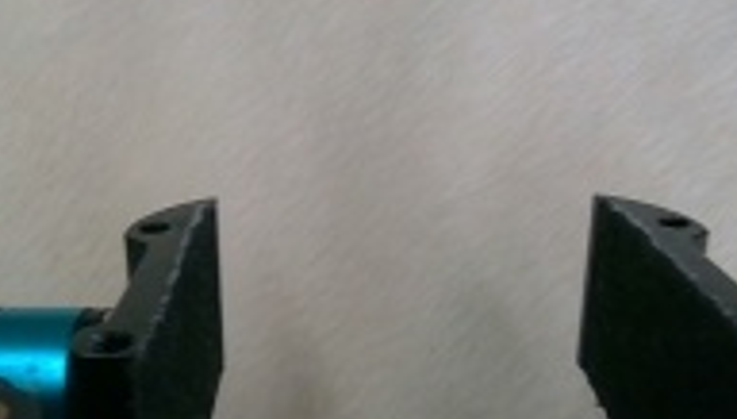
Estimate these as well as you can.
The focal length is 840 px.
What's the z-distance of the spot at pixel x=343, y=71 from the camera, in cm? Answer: Somewhere near 16.0 cm.
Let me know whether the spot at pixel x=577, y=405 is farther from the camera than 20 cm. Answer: no
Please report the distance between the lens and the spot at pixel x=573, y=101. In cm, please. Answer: Estimated at 15.6 cm.
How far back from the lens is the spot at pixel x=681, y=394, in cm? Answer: Around 8.2 cm.
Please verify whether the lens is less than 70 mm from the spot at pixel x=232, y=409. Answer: no
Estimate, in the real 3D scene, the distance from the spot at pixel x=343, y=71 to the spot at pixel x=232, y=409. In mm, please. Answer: My estimate is 67 mm.
